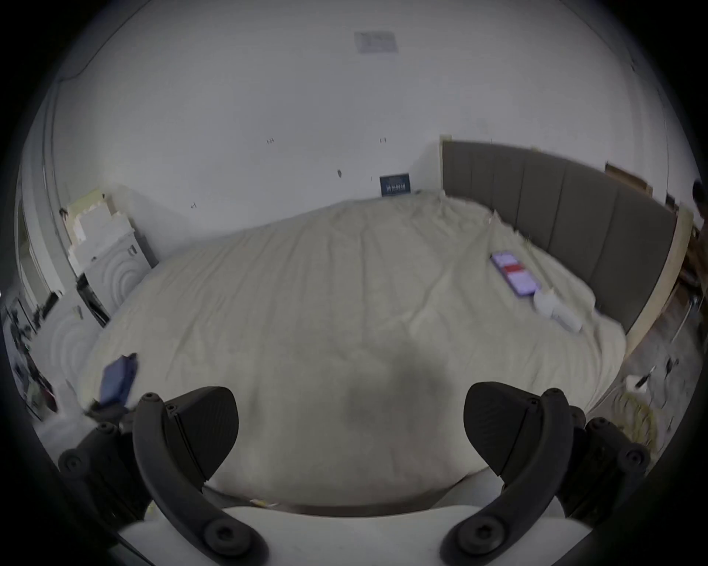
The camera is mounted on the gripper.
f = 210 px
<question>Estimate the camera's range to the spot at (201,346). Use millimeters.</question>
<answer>417 millimeters</answer>
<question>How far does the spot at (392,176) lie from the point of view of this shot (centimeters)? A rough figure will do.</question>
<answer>109 centimeters</answer>
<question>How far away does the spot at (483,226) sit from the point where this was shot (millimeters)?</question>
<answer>590 millimeters</answer>
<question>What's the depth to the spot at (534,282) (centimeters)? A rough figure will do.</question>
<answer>38 centimeters</answer>
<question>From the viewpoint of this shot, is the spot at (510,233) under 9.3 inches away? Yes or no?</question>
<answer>no</answer>
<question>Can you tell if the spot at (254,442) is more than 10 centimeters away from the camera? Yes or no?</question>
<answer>yes</answer>
